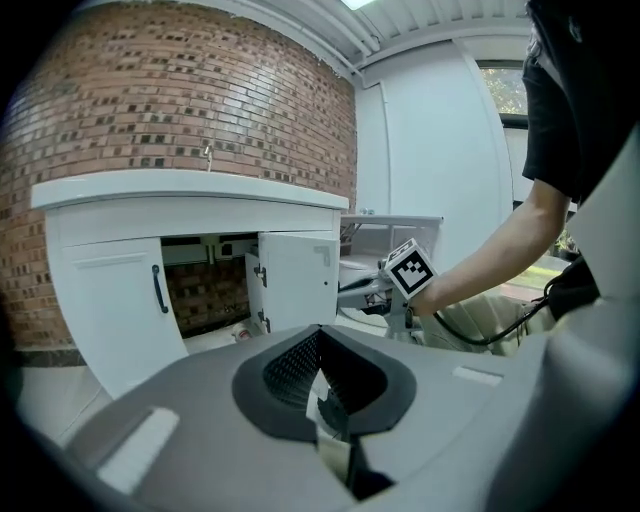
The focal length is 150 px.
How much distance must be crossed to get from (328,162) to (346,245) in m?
0.803

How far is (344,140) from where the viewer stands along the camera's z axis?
136.6 cm

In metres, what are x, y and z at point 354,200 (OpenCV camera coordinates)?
(0.378, -0.599, 1.621)

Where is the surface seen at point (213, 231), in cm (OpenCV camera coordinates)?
(-27.6, -5.7, 33.8)

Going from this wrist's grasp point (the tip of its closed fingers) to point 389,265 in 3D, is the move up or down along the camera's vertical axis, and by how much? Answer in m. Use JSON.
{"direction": "up", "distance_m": 0.035}

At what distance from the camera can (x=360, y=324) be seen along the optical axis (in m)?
0.981

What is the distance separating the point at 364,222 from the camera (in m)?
1.073

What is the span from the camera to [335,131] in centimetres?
125.5

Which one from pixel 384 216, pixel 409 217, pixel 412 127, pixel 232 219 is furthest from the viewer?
pixel 412 127

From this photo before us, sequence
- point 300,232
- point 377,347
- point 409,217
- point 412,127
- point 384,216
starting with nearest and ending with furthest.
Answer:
point 377,347 < point 300,232 < point 409,217 < point 384,216 < point 412,127

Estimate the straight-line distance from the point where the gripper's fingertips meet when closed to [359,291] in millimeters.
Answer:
168

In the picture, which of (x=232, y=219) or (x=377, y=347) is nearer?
(x=377, y=347)

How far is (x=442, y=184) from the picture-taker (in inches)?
39.71

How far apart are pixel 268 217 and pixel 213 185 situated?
0.600 feet

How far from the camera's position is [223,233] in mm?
368

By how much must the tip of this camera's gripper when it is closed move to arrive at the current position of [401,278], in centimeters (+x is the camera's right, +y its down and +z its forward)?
(11.8, -1.4, 10.8)

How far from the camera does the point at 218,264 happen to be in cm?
72.4

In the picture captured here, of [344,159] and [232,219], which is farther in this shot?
[344,159]

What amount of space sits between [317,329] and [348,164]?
68.00 inches

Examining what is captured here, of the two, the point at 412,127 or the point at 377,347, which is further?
the point at 412,127

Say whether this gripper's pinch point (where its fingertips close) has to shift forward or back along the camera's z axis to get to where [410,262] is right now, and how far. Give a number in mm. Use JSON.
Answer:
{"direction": "forward", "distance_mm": 104}

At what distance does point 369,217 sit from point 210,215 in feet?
2.914

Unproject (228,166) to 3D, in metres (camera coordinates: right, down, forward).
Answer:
(-0.512, -0.485, 0.692)

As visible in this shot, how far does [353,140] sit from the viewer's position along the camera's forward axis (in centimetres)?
147.8

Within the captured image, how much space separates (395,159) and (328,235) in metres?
1.251

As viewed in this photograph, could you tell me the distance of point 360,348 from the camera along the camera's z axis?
74mm

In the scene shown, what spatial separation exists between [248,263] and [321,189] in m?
0.926
